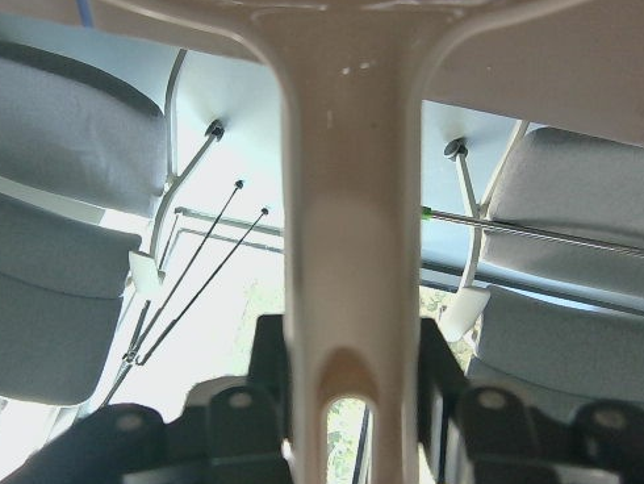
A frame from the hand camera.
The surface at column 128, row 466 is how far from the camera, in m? Roughly 0.10 m from the viewpoint.
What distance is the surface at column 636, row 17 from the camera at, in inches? Close to 15 in.
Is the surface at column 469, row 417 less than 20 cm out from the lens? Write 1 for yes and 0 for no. 1
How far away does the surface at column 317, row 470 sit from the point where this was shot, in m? 0.14 m, roughly.
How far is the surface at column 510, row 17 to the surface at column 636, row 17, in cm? It's about 30 cm.
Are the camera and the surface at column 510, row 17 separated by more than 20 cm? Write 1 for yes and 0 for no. 0
